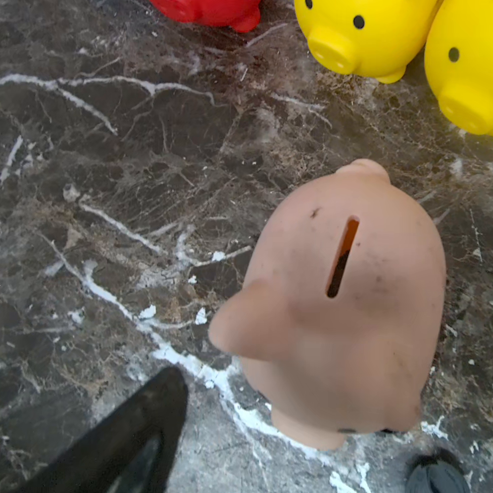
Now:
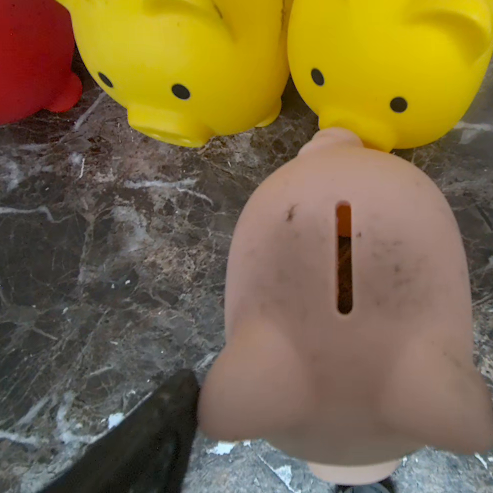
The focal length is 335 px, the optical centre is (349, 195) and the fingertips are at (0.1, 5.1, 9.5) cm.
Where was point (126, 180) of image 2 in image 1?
[272, 92]
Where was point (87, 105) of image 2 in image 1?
[259, 33]
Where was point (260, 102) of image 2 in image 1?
[403, 53]
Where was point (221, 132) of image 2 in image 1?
[363, 71]
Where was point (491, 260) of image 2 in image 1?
out of view
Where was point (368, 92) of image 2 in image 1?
[491, 73]
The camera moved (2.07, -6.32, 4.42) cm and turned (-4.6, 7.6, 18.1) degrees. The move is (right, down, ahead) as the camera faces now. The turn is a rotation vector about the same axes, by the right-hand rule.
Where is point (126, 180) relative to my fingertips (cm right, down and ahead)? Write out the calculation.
In image 1: (272, 92)
Lens distortion: small, but non-square pixels can throw off triangulation
Depth by eye: about 21.8 cm
Right of the camera = (x - centre x) * depth / focal length = (126 - 349) * 21.8 / 335 = -14.5 cm
Down from the camera = (y - centre y) * depth / focal length = (180 - 195) * 21.8 / 335 = -1.0 cm
Offset = (right, down, depth) - fingertips = (-14.5, -1.0, 21.8) - (0.1, 5.1, 9.5) = (-14.6, -6.1, 12.3) cm
Would the fingertips close on that exact spot? no
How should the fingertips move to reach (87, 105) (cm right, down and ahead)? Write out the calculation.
In image 1: (259, 33)
Lens distortion: small, but non-square pixels can throw off triangulation
Depth by eye: about 23.1 cm
Right of the camera: about -18.2 cm
Down from the camera: about -5.8 cm
Offset = (right, down, depth) - fingertips = (-18.2, -5.8, 23.1) - (0.1, 5.1, 9.5) = (-18.3, -10.9, 13.6) cm
Would the fingertips close on that exact spot? no
